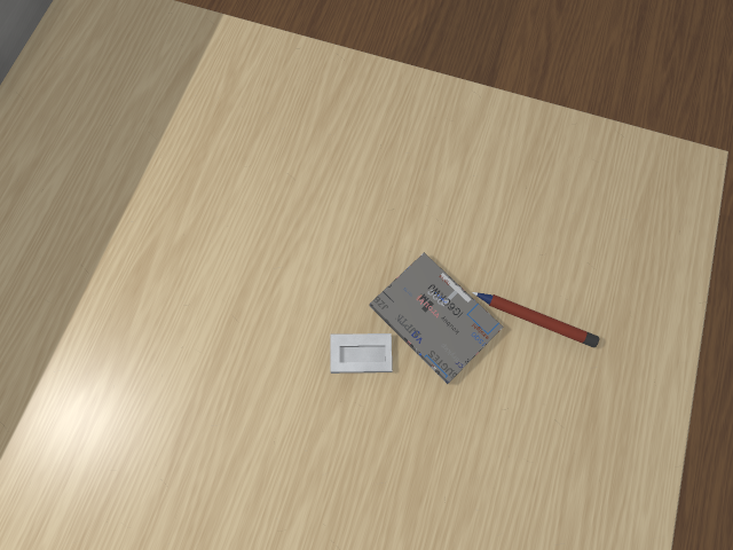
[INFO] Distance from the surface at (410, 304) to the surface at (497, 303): 9.8 centimeters
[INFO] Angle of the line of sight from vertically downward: 18°
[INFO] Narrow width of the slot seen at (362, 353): 1.8 centimeters
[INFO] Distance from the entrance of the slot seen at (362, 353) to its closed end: 0.7 centimeters
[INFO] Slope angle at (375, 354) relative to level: 0°
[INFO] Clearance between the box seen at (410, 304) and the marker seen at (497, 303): 0.7 centimeters
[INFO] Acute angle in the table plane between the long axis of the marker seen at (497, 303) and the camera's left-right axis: 23°
